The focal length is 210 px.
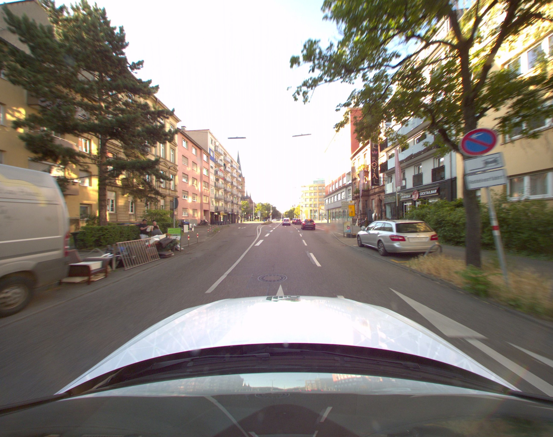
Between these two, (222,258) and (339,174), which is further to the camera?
(339,174)

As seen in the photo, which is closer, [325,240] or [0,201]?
[0,201]

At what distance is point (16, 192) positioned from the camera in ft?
12.4

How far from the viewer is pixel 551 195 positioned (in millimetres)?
8920

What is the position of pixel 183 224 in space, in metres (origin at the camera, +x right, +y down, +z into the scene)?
(-11.81, 0.87, 25.22)

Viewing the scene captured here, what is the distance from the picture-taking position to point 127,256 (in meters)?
7.55

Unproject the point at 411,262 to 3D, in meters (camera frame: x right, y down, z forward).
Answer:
(4.34, 1.47, 6.85)

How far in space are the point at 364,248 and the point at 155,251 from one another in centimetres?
999

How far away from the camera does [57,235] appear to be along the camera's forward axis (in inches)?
174

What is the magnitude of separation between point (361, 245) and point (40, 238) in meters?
11.7

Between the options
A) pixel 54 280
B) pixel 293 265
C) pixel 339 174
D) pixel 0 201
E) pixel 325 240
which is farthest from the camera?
pixel 339 174

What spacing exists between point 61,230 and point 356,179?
39072 mm

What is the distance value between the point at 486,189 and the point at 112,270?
17969 millimetres

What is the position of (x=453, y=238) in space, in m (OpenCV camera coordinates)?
(8.87, 1.09, 10.58)

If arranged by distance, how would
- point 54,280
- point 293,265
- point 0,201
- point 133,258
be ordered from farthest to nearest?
point 133,258 → point 293,265 → point 54,280 → point 0,201

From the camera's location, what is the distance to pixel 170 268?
7062 millimetres

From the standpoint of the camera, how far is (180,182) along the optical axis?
33115 mm

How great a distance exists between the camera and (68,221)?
4697mm

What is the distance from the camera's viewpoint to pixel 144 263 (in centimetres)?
799

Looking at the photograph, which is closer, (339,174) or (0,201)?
(0,201)

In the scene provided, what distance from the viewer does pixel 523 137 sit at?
500 cm

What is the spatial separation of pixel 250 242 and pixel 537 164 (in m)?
14.9

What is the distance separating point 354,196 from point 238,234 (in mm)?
21960
